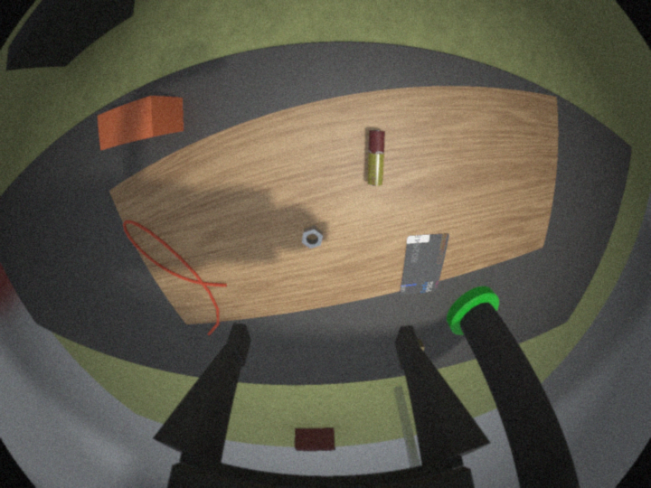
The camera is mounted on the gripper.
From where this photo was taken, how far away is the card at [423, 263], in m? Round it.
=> about 0.26 metres
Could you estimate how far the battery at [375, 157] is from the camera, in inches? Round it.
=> about 8 inches
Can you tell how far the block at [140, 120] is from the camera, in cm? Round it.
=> about 13 centimetres
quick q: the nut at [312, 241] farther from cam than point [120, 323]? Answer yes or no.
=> no
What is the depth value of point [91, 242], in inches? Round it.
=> about 9 inches
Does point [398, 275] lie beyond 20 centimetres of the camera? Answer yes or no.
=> yes
